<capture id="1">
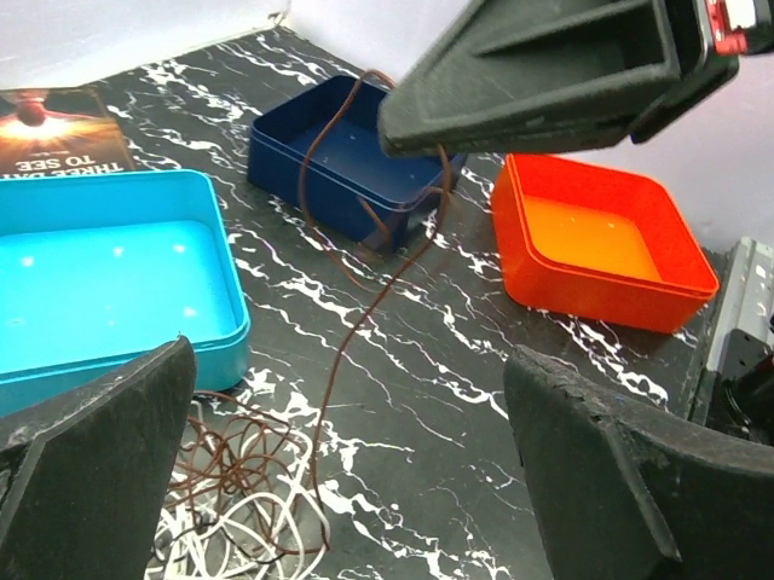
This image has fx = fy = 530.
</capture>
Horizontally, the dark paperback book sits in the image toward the left.
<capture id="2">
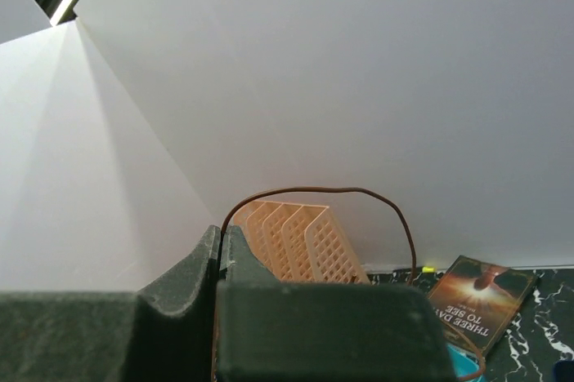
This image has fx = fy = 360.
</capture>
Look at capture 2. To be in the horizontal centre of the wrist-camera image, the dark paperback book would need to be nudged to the left.
